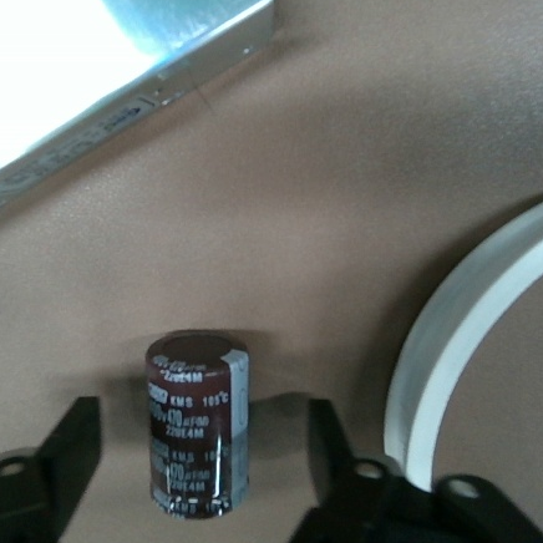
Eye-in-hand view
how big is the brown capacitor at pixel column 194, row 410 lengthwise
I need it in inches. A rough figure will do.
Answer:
2 inches
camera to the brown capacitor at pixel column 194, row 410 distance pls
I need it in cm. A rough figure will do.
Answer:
13 centimetres
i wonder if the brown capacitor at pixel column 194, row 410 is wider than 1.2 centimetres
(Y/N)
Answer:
Y
